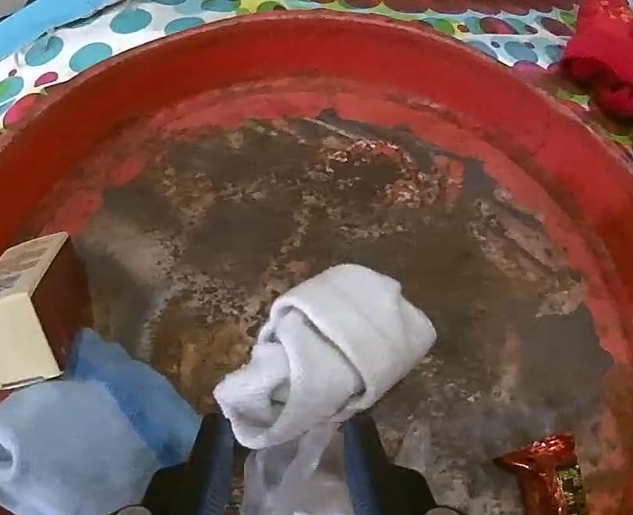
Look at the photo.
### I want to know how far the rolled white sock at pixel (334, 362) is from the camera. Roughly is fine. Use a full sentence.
The estimated depth of the rolled white sock at pixel (334, 362) from the camera is 12 cm.

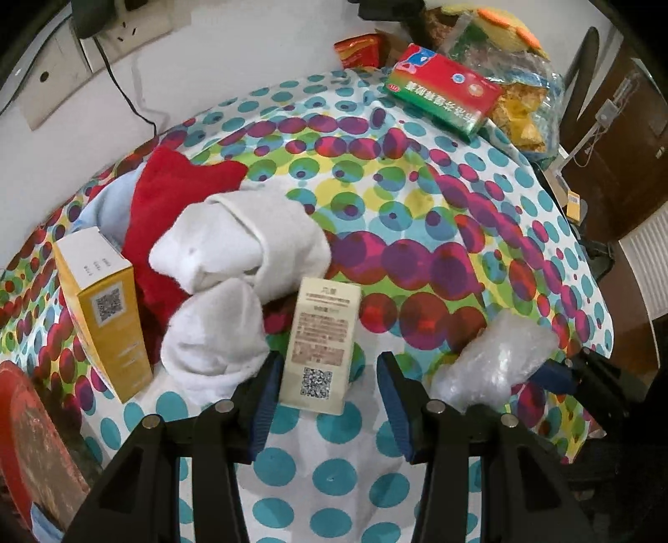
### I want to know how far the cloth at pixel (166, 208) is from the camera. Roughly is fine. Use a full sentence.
The estimated depth of the cloth at pixel (166, 208) from the camera is 11 cm.

